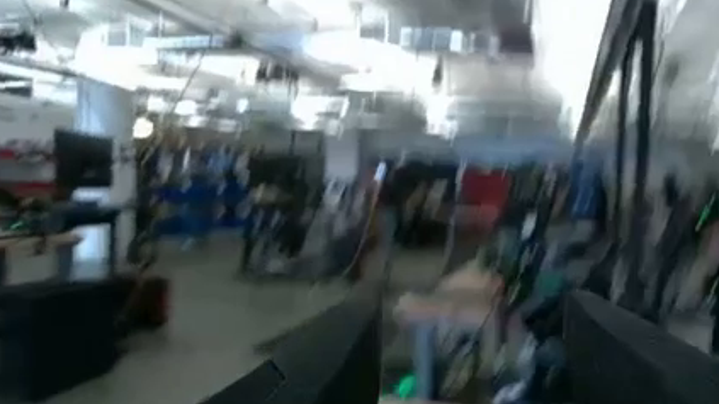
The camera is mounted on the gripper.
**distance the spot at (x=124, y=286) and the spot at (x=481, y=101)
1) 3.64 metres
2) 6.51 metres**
1

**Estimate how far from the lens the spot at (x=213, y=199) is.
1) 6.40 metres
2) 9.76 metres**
1

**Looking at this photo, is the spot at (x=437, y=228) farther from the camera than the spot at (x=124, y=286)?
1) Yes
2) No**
1

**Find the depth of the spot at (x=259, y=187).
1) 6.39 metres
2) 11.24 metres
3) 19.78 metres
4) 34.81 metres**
1

